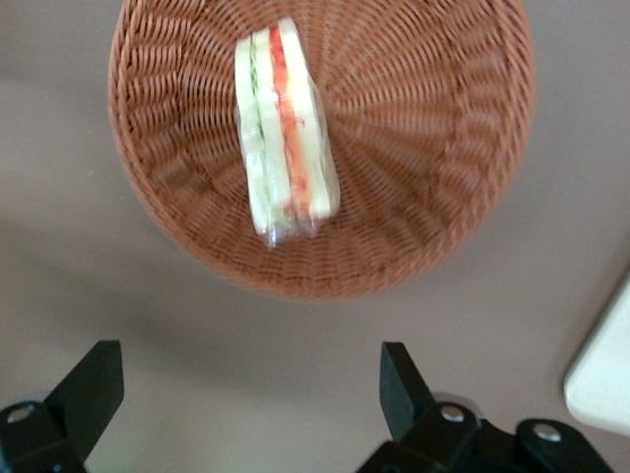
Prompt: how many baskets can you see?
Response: just one

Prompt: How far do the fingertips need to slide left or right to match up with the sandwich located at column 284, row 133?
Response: Right: 1.1 centimeters.

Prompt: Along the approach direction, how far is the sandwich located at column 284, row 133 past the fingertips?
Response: 11.7 centimeters.

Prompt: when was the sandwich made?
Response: i can't tell from the photo when it was made.

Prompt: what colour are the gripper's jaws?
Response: black

